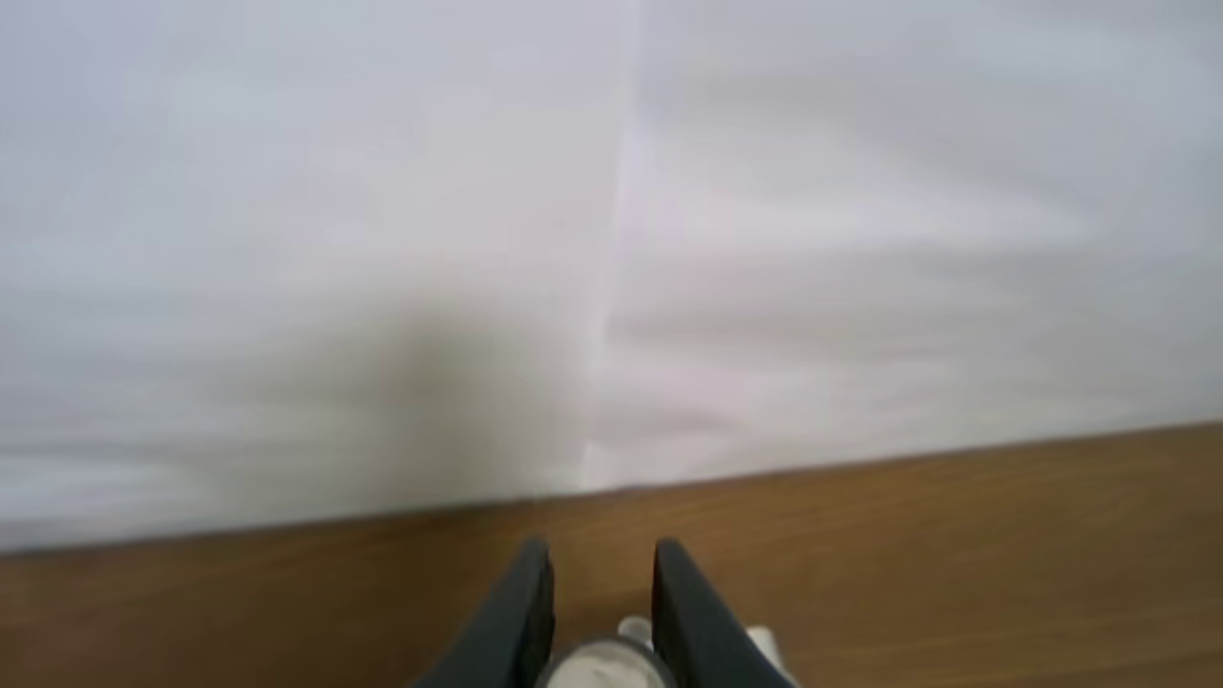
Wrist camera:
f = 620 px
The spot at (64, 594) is 0.0 cm above the work surface.
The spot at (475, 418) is 9.6 cm above the work surface.
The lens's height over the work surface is 41.1 cm.
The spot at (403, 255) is 22.5 cm above the work surface.
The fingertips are 31.7 cm off the work surface.
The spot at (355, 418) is 10.5 cm above the work surface.
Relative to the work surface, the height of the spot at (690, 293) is 19.1 cm.
